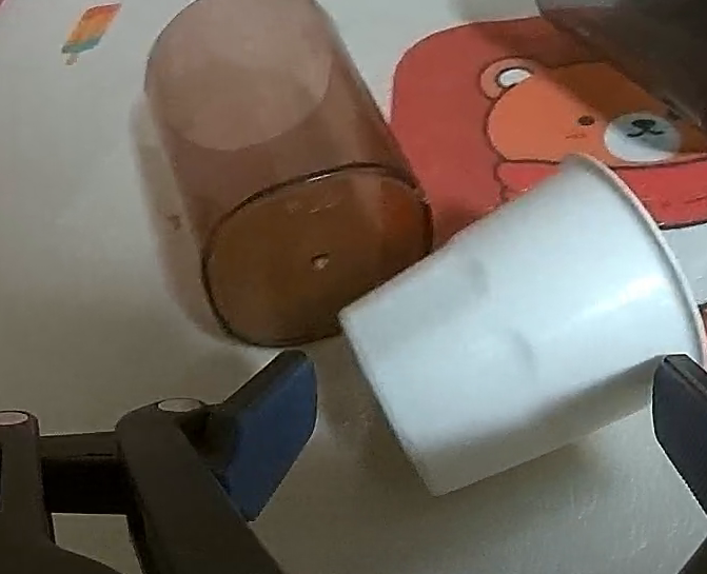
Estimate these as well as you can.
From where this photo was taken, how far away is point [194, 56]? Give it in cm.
21.4
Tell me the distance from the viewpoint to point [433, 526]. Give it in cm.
18.2
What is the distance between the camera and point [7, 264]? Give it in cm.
26.3
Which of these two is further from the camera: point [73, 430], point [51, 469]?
point [73, 430]
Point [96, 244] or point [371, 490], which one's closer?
point [371, 490]
